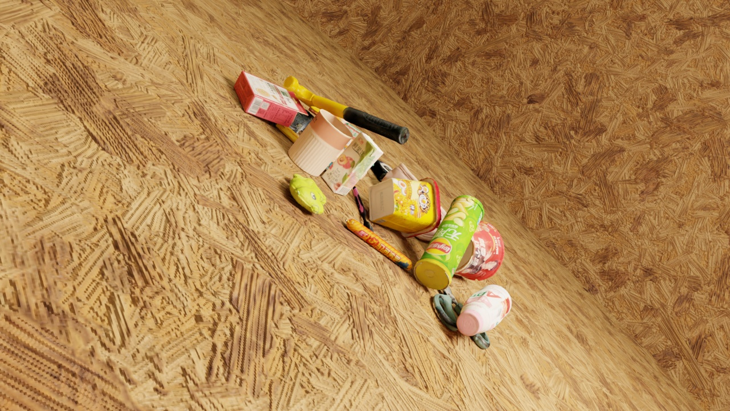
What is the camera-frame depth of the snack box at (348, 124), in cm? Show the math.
Edges: (309, 106), (359, 134)
Real size across the line of sight ~ 13.3 cm
Apparent size = sqrt((359 - 309)**2 + (134 - 106)**2) = 57 px
Focal length ~ 520 px
Distance = focal length * real size / apparent size = 520 * 13.3 / 57 = 121.3 cm
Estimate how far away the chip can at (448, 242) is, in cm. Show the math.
Edges: (472, 196), (426, 287)
Real size across the line of sight ~ 19.8 cm
Apparent size = sqrt((472 - 426)**2 + (287 - 196)**2) = 102 px
Distance = focal length * real size / apparent size = 520 * 19.8 / 102 = 100.9 cm
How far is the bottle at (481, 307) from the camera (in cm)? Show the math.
Edges: (505, 289), (461, 333)
Real size across the line of sight ~ 11.2 cm
Apparent size = sqrt((505 - 461)**2 + (333 - 289)**2) = 62 px
Distance = focal length * real size / apparent size = 520 * 11.2 / 62 = 93.9 cm
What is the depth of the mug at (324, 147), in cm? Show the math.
Edges: (340, 119), (301, 169)
Real size across the line of sight ~ 12.4 cm
Apparent size = sqrt((340 - 301)**2 + (169 - 119)**2) = 63 px
Distance = focal length * real size / apparent size = 520 * 12.4 / 63 = 102.3 cm
